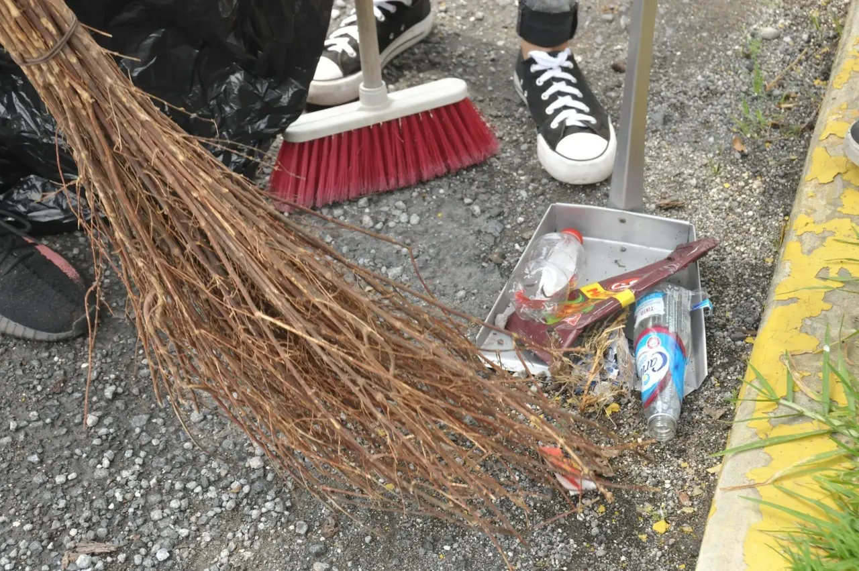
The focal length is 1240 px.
Which of the two, the crushed plastic bottle seen at <663, 355> or the white rubber sole seen at <355, 80>, is further from the camera?
Answer:
the white rubber sole
Give the depth of the spot at <247, 238> relative to the camera.
Answer:
111 centimetres
Do you think the red plastic wrapper piece seen at <601, 301> or the spot at <139, 132> is closer to the camera?
Answer:
the spot at <139, 132>
Let me check the distance from the white rubber toe cap seen at <579, 158> to the red plastic wrapper piece seen at <601, 301>.
Answer:
26 centimetres
Tell me how far into the scene the black canvas sneaker seen at <565, 117> sits, measured from the camera.
Answer:
158 centimetres
Estimate depth: the white rubber toe cap seen at <579, 158>.
Answer:
154 centimetres
